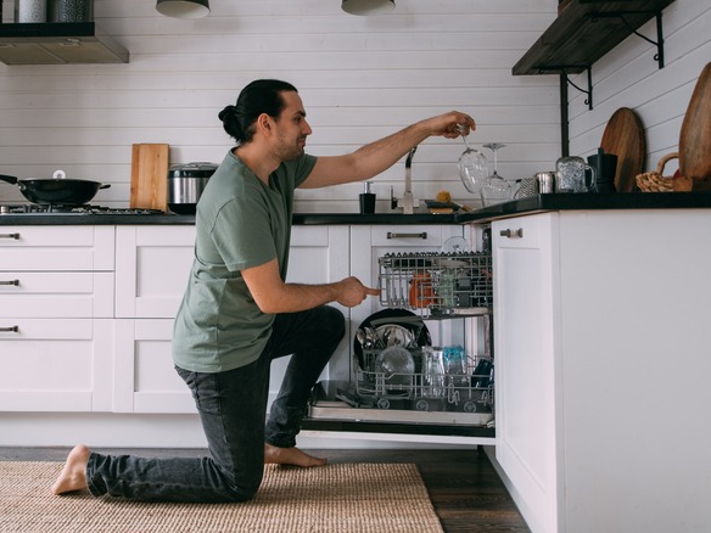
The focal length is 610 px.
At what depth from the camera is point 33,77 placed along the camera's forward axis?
309 cm

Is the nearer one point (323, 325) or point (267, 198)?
point (267, 198)

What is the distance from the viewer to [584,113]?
114 inches

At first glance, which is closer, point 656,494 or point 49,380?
point 656,494

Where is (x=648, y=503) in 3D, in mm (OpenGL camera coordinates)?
(645, -523, -1380)

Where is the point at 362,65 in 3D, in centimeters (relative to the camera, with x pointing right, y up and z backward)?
(3, 101, -307)

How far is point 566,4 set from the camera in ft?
8.05

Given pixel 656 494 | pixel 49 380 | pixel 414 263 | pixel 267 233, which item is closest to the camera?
pixel 656 494

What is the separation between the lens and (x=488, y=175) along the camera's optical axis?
2.81 m

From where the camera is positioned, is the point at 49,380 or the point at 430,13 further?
the point at 430,13

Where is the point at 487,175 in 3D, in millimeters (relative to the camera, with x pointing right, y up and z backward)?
(588, 405, -2756)

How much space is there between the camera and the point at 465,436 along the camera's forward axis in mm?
1933

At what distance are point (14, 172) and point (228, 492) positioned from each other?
2197 millimetres

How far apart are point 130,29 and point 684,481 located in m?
3.03

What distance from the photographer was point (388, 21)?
3.06m

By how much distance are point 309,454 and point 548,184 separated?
4.36 ft

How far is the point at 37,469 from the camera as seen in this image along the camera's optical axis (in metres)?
2.17

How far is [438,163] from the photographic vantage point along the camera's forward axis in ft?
10.1

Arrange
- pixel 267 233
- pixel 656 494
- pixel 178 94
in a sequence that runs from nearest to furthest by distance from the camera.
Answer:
pixel 656 494 → pixel 267 233 → pixel 178 94

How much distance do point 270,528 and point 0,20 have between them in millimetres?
2742

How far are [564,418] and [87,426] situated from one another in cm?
194

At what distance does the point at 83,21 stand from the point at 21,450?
196 cm

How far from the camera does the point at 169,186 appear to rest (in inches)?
105
